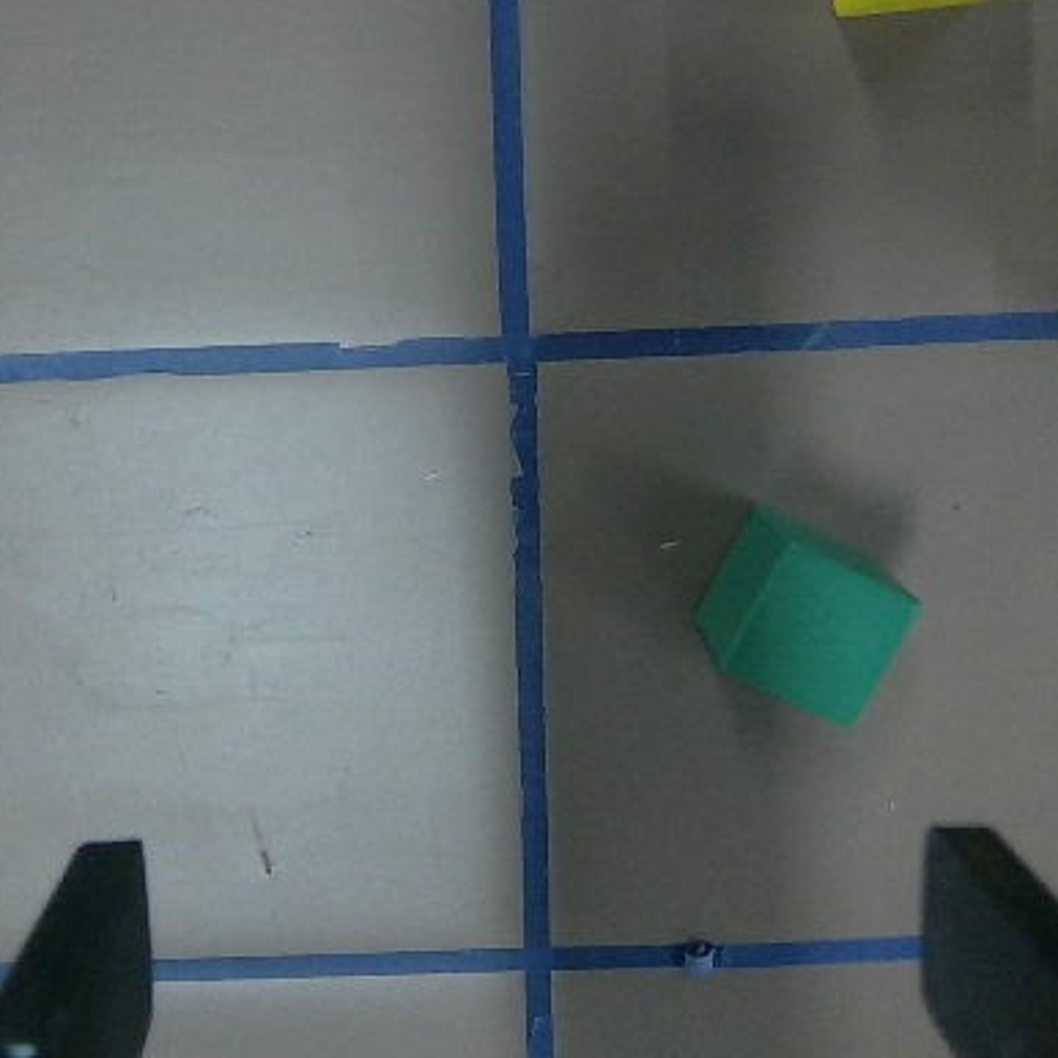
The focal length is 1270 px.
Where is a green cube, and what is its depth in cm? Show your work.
Pixel: (807, 620)
Edges: (719, 575), (893, 662)
Span in pixels = √((893 − 719)² + (662 − 575)²) = 195 px
Real span ≈ 6.3 cm
Depth = focal length × real span / span in pixels = 1270 × 6.3 / 195 = 41.0 cm
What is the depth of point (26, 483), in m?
0.46
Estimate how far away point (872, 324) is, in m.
0.44
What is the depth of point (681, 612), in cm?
46.4
